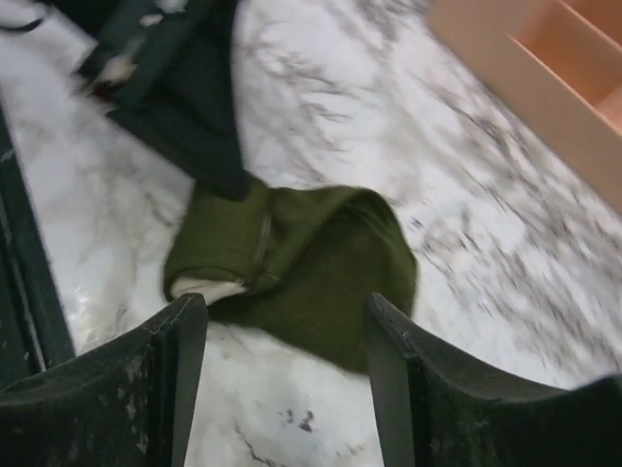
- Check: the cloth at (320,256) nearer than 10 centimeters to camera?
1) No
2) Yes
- 1
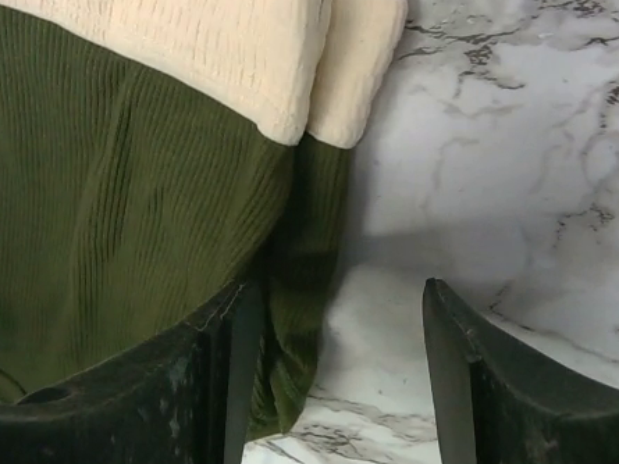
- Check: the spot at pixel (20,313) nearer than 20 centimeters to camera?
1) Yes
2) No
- 2
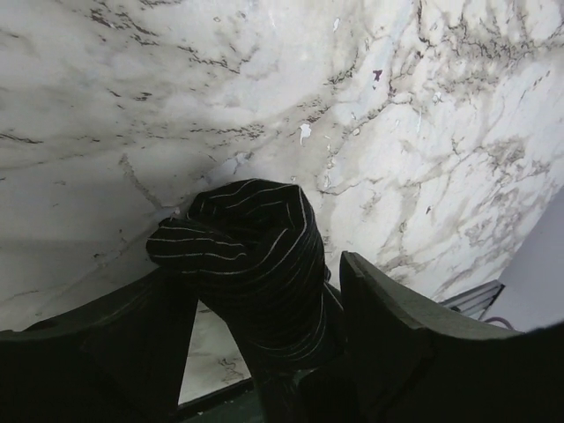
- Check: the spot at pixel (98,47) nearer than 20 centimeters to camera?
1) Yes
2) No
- 1
